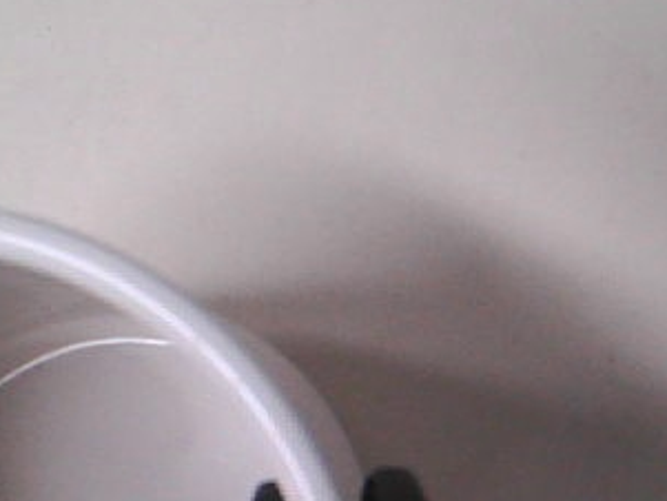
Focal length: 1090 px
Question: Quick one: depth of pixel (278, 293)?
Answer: Somewhere near 0.20 m.

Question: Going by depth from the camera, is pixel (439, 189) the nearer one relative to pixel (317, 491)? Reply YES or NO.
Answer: NO

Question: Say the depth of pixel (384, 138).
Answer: Its depth is about 0.20 m.

